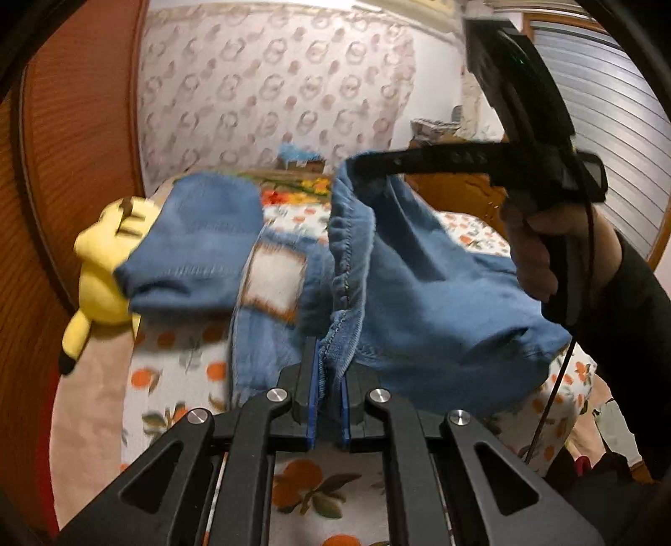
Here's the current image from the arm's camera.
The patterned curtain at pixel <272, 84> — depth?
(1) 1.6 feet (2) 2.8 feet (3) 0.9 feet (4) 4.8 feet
(4)
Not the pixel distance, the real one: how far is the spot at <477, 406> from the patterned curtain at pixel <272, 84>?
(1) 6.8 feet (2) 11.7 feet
(1)
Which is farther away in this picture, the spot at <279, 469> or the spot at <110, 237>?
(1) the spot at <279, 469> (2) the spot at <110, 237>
(2)
